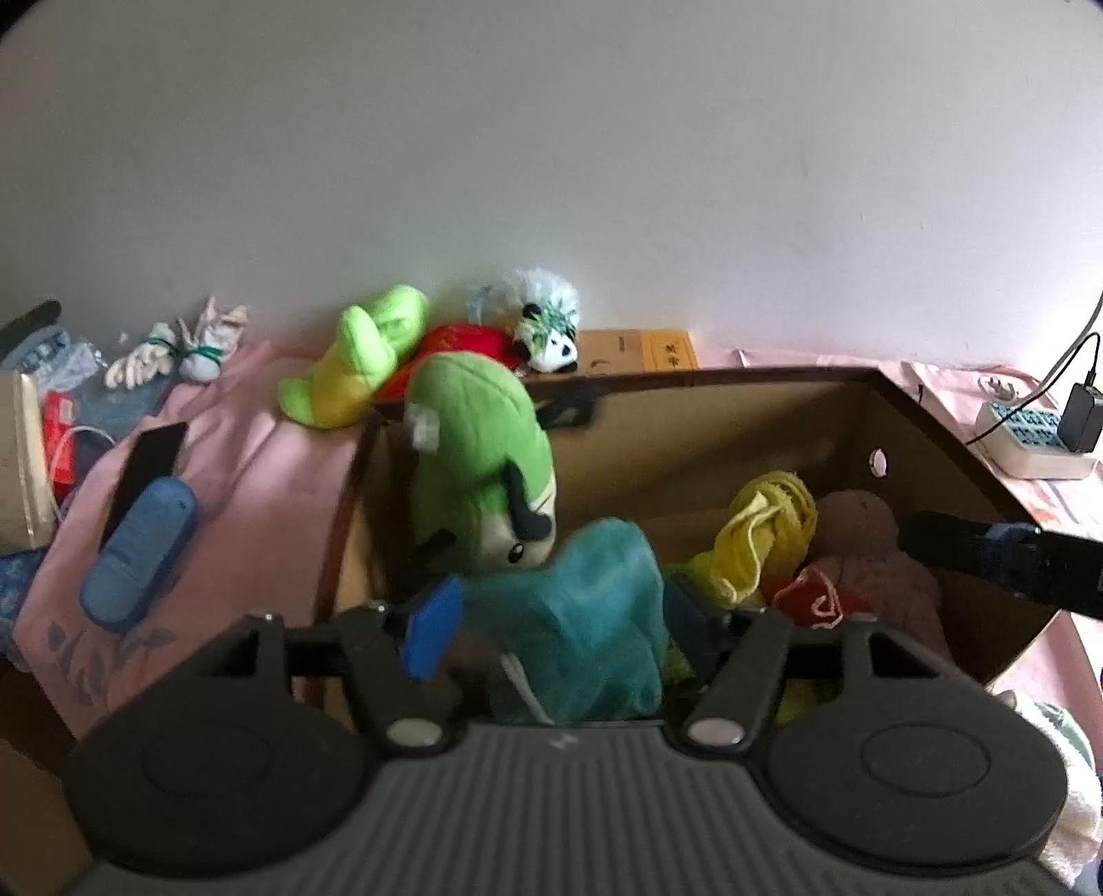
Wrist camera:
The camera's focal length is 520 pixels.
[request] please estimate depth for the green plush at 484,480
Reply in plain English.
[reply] The green plush at 484,480 appears at a camera distance of 20.5cm.
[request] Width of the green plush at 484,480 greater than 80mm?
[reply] No.
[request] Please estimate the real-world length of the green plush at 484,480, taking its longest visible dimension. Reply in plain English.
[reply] Tip to tip, the green plush at 484,480 measures about 9.3cm.
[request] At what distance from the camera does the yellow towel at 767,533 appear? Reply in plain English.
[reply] In this image, the depth of the yellow towel at 767,533 is roughly 24.8cm.
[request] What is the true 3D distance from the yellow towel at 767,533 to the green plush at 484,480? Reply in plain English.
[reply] The direct distance between the yellow towel at 767,533 and the green plush at 484,480 works out to 14.5cm.
